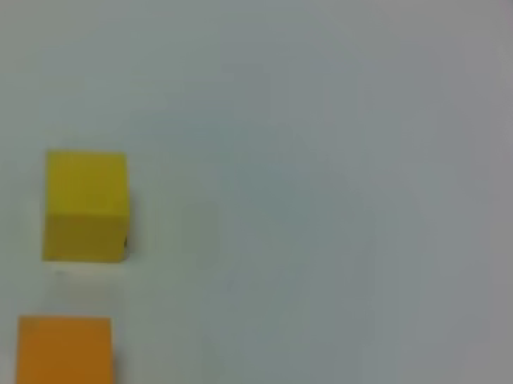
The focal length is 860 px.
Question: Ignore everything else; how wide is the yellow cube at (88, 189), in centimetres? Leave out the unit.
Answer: 3.9

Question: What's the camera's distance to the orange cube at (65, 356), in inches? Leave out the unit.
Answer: 14.1

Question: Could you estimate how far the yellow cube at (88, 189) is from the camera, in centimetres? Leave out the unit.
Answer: 41.0

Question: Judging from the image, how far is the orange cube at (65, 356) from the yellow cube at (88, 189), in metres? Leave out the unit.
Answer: 0.090

